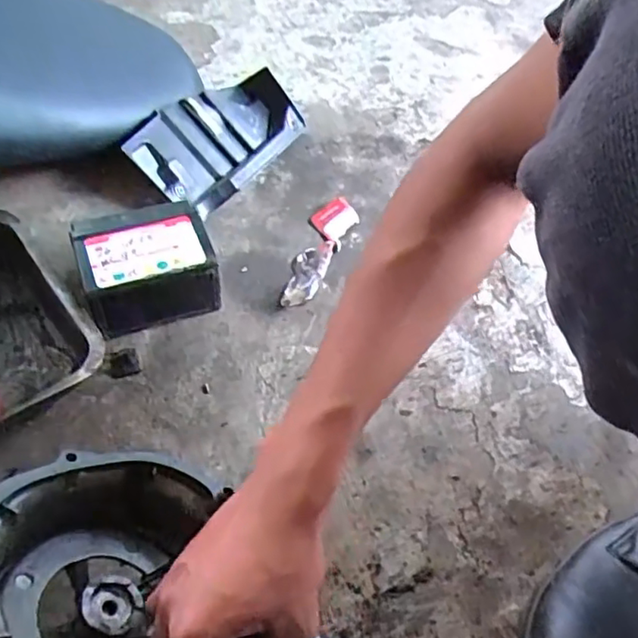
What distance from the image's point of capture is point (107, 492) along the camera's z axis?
1.268 ft

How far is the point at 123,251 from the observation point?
0.508m

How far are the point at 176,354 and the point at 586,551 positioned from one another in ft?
1.159

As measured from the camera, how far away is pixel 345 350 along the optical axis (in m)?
0.339

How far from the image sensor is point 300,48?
2.754ft

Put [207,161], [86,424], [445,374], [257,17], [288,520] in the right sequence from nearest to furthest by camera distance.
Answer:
1. [288,520]
2. [86,424]
3. [445,374]
4. [207,161]
5. [257,17]

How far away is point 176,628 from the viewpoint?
0.979ft

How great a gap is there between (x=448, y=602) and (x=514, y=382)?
20.0 centimetres

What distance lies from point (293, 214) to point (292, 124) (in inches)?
5.49

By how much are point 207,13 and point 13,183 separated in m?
0.414

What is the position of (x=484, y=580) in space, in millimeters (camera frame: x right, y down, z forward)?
(119, 188, 435)

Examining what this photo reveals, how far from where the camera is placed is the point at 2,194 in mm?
627

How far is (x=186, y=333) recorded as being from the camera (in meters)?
0.540

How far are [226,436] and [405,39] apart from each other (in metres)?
0.655

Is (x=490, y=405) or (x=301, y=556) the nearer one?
(x=301, y=556)

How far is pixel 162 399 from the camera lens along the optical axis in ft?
1.644

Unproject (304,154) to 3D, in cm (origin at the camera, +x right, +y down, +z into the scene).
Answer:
(-1.7, -19.1, 70.2)

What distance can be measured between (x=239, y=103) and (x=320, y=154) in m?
0.111

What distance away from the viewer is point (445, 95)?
2.641 feet

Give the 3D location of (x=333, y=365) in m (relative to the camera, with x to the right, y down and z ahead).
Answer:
(0.008, 0.026, 0.339)

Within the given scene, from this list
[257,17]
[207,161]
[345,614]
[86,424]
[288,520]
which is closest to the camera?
[288,520]

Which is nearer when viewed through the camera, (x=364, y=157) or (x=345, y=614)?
(x=345, y=614)

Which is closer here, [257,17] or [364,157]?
[364,157]
